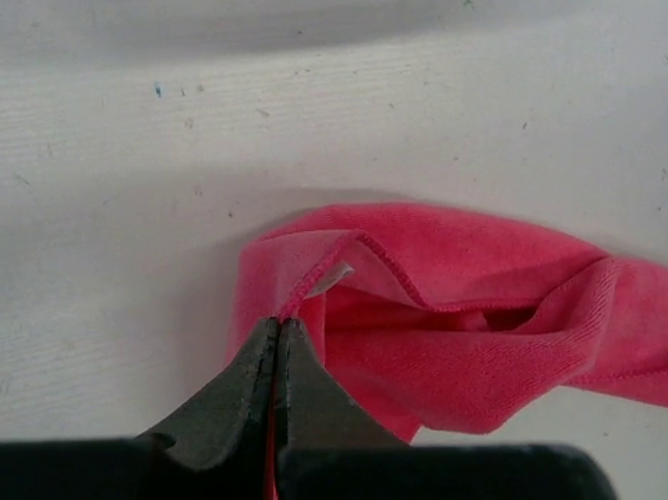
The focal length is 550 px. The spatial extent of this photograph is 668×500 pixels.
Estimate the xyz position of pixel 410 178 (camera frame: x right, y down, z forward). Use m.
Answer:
(0.039, -0.036, 0.276)

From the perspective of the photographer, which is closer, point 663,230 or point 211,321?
point 211,321

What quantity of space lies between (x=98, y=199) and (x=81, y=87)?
0.048m

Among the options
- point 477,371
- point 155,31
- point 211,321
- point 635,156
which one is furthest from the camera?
point 635,156

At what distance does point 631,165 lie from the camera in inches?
12.47

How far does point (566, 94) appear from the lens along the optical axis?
296mm

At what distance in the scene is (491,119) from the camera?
284 millimetres

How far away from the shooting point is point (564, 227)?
309mm

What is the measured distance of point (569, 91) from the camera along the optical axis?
0.972 feet

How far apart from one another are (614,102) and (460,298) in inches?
5.74

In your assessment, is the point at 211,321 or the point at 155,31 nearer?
the point at 155,31

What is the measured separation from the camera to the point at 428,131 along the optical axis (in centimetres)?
27.4

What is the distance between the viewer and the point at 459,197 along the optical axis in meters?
0.286

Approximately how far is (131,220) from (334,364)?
4.51 inches

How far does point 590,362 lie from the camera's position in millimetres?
301

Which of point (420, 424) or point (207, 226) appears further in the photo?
point (420, 424)

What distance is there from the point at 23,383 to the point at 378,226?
17.4cm

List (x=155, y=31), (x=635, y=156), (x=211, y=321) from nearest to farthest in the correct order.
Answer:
(x=155, y=31), (x=211, y=321), (x=635, y=156)

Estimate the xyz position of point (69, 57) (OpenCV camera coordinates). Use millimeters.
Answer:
(-111, -80, 219)

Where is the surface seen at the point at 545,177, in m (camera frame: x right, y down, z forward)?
(0.116, -0.040, 0.300)

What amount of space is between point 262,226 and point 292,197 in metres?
0.020

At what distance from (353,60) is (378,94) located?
0.066 ft

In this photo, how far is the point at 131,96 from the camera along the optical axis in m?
0.229
